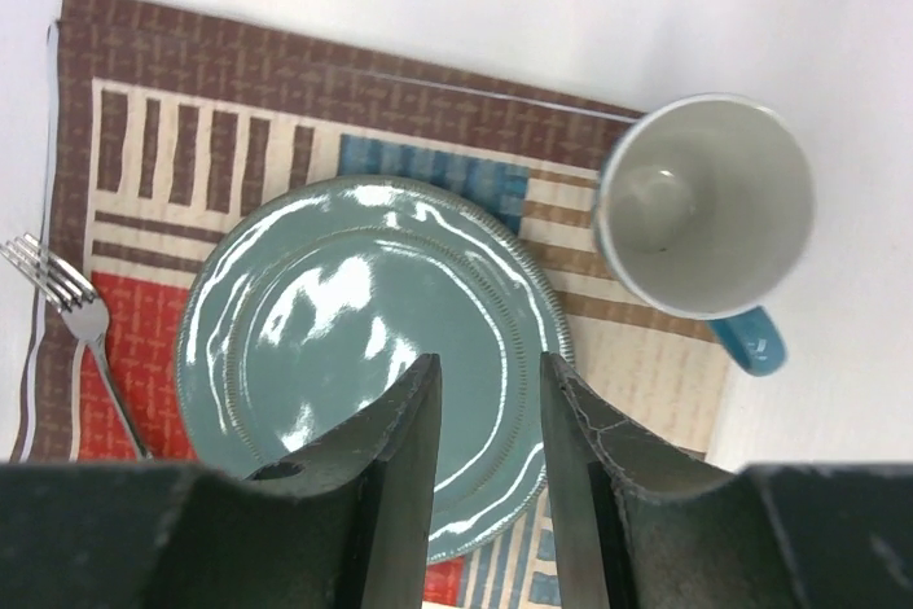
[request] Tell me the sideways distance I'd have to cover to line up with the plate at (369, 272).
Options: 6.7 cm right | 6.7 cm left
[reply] 6.7 cm left
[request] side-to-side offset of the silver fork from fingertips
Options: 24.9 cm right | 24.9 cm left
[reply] 24.9 cm left
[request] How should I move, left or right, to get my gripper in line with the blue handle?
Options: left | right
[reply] right
